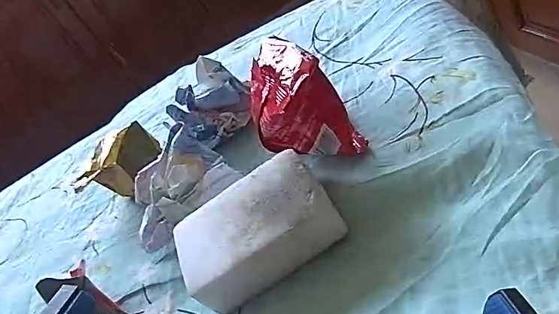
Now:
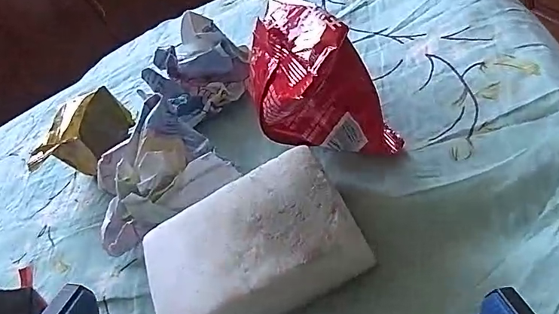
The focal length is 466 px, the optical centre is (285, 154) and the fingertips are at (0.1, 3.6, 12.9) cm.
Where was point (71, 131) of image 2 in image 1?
[110, 159]
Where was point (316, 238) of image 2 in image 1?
[298, 211]
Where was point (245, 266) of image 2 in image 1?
[249, 237]
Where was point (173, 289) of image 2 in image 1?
[198, 259]
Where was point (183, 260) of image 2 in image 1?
[204, 239]
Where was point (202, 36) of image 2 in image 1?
[213, 76]
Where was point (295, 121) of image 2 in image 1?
[287, 135]
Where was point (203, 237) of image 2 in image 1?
[217, 220]
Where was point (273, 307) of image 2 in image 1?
[273, 270]
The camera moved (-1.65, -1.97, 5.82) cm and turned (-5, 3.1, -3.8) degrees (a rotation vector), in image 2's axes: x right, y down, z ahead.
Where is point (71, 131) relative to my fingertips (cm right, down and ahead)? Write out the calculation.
Same point in image 1: (110, 159)
Lens distortion: too large to triangulate
Depth ≈ 25.3 cm
Right of the camera ≈ -12.6 cm
Down from the camera ≈ -1.4 cm
Offset = (right, down, depth) - fingertips = (-12.6, -1.4, 25.3) - (0.1, 3.6, 12.9) = (-12.7, -5.0, 12.4) cm
Would the fingertips close on that exact spot? no
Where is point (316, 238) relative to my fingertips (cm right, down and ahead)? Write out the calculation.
Same point in image 1: (298, 211)
Lens distortion: small
With the camera's turn undone = (298, 211) rotated by (5, -3.1, 3.8) degrees = (270, 170)
Shift in y = 170 - 238 = -68 px
Pixels from centre = 170 - 154 = 16 px
Depth = (focal length · move down - pixels from centre · move ahead) / shift = (466 · (-1.97) - 16 · 5.82) / (-68) = (-918.02 - 93.12) / (-68) = -1011.14 / (-68) = 14.9 cm
Right of the camera = (x - centre x) · depth / focal length = (316 - 285) · 14.9 / 466 = 1.0 cm
Down from the camera = (y - centre y) · depth / focal length = (238 - 154) · 14.9 / 466 = 2.7 cm
Offset = (right, down, depth) - fingertips = (1.0, 2.7, 14.9) - (0.1, 3.6, 12.9) = (0.9, -0.9, 2.0) cm
Would the fingertips close on that exact spot? no
